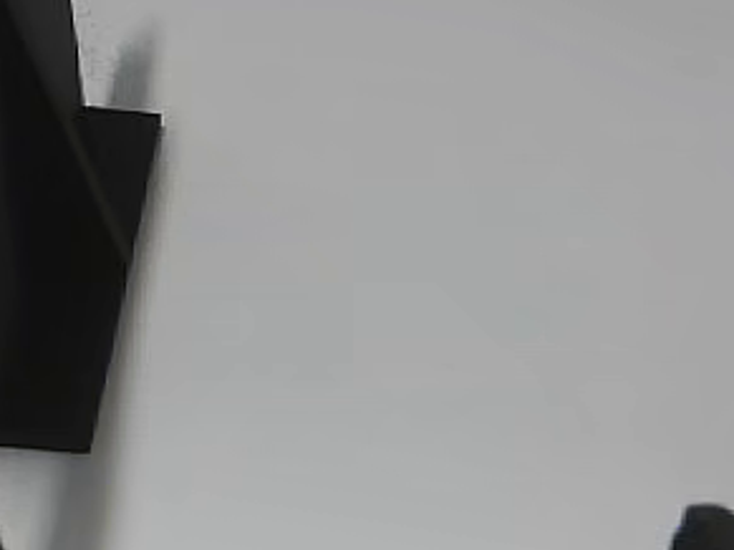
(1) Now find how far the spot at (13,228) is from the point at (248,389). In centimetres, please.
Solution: 9.1 cm
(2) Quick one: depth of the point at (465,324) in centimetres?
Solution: 43.8 cm
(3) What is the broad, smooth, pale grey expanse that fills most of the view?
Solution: A flat surface, possibly a tabletop or board
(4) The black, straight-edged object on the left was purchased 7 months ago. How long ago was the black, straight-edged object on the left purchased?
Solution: 7 months ago
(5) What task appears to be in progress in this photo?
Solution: No particular task can be determined from this view.
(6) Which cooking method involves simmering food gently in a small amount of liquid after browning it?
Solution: Braising
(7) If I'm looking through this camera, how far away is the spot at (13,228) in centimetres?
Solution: 39.1 cm
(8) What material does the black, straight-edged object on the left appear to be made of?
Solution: Possibly plastic or painted metal
